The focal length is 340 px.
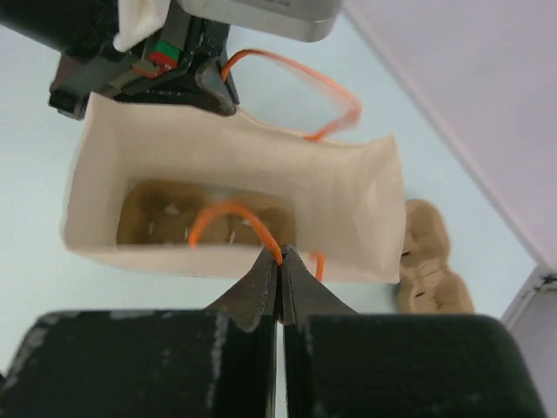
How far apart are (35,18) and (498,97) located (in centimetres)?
59.7

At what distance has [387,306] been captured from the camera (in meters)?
0.520

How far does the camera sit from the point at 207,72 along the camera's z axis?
6.77 inches

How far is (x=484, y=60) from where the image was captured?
0.505 m

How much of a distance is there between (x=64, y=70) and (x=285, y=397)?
0.147m

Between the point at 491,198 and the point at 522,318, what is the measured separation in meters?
0.231

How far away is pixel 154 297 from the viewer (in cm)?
43.0

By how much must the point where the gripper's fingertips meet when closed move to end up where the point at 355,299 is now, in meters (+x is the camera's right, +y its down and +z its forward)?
(0.110, 0.114, 0.357)

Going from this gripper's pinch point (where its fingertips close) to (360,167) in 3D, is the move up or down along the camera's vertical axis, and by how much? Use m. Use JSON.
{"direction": "up", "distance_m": 0.053}

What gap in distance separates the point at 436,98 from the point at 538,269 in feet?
1.248

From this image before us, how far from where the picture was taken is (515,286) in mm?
605

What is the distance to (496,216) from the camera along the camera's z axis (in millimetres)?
621

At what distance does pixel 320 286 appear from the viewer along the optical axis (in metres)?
0.096

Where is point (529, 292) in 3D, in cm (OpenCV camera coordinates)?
(47.0, 15.4, 64.0)

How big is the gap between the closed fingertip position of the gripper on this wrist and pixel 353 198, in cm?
15.5

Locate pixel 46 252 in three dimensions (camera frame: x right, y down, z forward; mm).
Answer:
(-284, 50, 405)

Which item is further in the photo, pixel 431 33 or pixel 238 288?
pixel 431 33

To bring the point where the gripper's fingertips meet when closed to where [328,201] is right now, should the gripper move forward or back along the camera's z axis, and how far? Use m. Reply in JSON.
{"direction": "forward", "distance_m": 0.163}

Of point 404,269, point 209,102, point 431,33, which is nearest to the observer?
point 209,102

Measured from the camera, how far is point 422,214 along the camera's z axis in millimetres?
508

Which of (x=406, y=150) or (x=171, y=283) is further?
(x=406, y=150)

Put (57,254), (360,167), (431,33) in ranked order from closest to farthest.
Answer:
1. (360,167)
2. (57,254)
3. (431,33)

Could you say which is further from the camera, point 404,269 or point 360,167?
point 404,269

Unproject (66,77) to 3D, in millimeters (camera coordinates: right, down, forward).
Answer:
(-89, -55, 138)

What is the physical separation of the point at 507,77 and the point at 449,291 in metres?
0.326

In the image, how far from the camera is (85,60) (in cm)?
12.2

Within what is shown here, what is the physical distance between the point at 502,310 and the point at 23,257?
72.6 centimetres
